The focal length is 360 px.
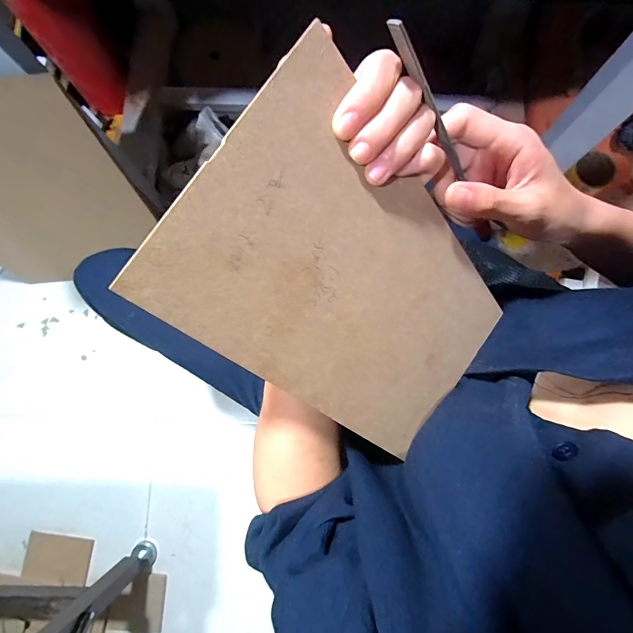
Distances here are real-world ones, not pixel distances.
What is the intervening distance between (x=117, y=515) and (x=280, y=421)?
91.5 centimetres

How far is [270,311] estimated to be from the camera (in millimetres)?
194

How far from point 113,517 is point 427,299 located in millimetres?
1032

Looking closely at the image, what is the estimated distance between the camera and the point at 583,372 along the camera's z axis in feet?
0.61

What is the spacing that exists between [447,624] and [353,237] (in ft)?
0.64

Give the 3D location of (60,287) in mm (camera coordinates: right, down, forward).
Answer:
(-711, -79, 1009)

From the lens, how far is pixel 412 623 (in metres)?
0.15

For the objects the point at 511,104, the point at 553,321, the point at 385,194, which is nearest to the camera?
the point at 385,194

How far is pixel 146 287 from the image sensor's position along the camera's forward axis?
161 millimetres

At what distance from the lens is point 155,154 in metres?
0.92

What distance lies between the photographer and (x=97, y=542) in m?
0.89

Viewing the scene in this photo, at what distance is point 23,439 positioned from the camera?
0.95 metres

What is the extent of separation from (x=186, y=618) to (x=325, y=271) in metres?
1.06

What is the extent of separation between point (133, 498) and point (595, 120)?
1.28 m

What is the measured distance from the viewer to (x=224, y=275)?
0.18m

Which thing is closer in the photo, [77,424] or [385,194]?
[385,194]

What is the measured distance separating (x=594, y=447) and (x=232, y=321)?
0.19 metres

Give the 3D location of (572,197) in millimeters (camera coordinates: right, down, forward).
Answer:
(176, -81, 246)

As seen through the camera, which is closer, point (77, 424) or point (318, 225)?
point (318, 225)

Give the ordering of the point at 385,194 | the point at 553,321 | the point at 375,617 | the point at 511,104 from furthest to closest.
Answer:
1. the point at 511,104
2. the point at 553,321
3. the point at 385,194
4. the point at 375,617

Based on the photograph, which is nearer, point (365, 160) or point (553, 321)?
point (365, 160)

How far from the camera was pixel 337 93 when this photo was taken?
184mm

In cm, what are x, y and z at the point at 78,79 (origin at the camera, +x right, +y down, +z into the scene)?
(-62.1, -61.9, 97.5)
